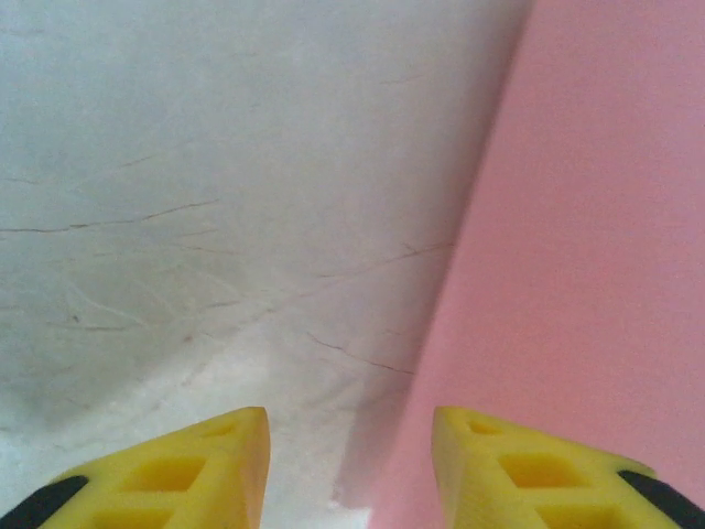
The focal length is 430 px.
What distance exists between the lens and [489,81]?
144 mm

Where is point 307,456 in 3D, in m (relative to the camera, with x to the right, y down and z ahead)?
(-0.013, 0.063, 0.142)

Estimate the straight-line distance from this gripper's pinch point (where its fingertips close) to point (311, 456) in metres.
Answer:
0.059

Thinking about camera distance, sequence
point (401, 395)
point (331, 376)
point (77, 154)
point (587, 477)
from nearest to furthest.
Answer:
point (587, 477) < point (77, 154) < point (331, 376) < point (401, 395)

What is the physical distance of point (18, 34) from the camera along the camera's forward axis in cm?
7.4

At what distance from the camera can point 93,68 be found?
8.1 centimetres

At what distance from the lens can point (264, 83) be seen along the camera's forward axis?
0.330 ft

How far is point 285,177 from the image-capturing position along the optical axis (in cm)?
11.1

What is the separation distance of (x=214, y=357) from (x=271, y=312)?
0.062 ft

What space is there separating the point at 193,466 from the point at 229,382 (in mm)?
47

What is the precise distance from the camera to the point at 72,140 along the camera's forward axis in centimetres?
8.2

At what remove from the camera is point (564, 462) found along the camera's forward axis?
6.8cm

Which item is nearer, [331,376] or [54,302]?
[54,302]

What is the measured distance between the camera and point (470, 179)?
15.2 cm

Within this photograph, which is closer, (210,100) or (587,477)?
(587,477)

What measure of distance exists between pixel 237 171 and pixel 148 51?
0.098 feet

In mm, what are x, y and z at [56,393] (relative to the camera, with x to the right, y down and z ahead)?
(-63, 28, 92)

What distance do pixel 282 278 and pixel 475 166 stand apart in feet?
0.264

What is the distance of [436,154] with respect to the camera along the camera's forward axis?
139 millimetres

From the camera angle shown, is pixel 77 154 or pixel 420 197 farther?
pixel 420 197

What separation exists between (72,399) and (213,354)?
0.032 m

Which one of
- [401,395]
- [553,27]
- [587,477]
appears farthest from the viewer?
[401,395]

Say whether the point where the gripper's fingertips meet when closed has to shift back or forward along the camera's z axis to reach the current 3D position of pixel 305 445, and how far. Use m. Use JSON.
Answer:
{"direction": "forward", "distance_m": 0.047}

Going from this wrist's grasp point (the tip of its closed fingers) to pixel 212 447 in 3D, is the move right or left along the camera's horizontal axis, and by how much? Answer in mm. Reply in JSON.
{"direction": "left", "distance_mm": 23}

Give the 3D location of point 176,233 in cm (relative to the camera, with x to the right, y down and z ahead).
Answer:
(-3.9, -0.7, 9.8)

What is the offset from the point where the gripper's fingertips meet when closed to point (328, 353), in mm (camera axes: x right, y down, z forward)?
(-6, -8, 42)

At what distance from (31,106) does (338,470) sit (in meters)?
0.138
